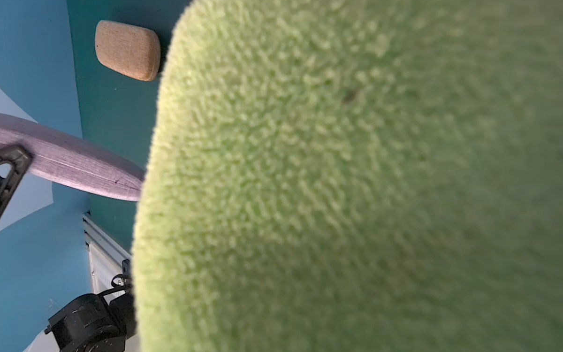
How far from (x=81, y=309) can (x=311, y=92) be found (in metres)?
0.521

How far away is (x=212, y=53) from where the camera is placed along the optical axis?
58 mm

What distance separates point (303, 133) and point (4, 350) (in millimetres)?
1008

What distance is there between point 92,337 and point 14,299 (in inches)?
17.98

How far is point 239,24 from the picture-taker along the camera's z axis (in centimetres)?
5.8

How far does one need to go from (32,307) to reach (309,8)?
96.4 centimetres

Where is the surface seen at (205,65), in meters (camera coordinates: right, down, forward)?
(-0.015, -0.020, 0.058)

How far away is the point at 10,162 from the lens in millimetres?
214

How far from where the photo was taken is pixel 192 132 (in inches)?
2.23

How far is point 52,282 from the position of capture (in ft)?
2.373

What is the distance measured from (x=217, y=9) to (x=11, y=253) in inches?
33.77

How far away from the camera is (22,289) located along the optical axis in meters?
0.671

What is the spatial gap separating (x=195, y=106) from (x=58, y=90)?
0.766 meters

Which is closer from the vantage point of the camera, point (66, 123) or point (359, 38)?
point (359, 38)

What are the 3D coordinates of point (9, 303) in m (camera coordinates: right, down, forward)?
(-0.650, 0.285, 0.655)

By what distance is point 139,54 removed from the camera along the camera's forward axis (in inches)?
14.79

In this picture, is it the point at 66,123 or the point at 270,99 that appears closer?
the point at 270,99

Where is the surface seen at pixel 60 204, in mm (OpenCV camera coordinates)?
(-540, 65, 692)

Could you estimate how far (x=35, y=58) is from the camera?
22.94 inches

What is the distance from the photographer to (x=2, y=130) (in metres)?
0.213
